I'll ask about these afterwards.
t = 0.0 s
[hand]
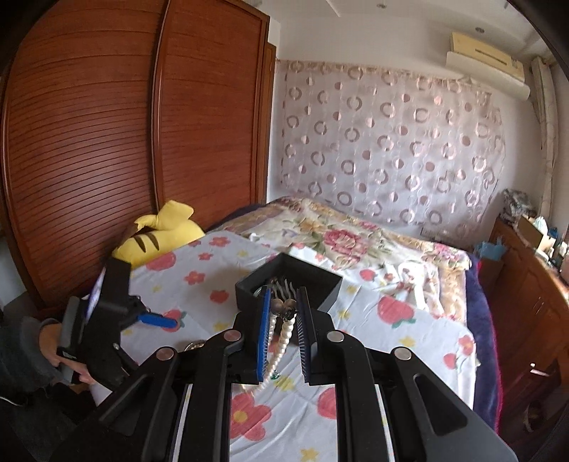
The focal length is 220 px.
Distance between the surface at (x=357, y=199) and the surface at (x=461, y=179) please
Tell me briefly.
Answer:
Straight line: 106 cm.
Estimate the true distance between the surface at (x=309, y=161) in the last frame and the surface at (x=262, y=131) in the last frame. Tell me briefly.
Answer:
approx 92 cm
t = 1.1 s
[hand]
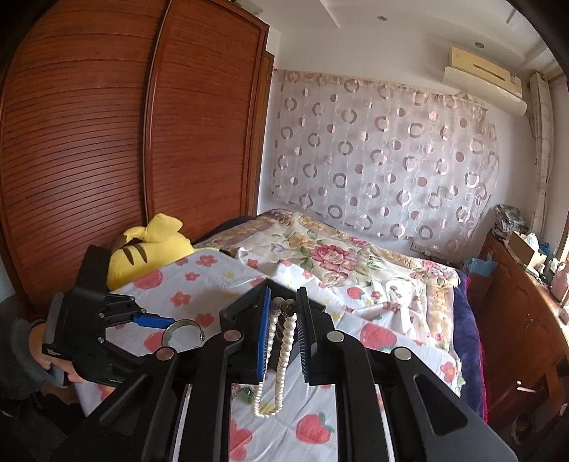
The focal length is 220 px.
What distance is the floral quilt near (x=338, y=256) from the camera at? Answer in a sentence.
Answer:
That's 118 cm.
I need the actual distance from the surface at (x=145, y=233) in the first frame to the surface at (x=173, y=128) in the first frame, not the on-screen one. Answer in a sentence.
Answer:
It's about 48 cm.
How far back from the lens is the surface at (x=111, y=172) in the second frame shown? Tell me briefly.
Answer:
Close to 65 cm.
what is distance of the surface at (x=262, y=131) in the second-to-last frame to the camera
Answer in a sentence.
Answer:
That's 132 cm.
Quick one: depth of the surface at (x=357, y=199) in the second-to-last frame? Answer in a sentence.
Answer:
The depth is 204 cm.
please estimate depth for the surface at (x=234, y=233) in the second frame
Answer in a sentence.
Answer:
It's roughly 120 cm from the lens.
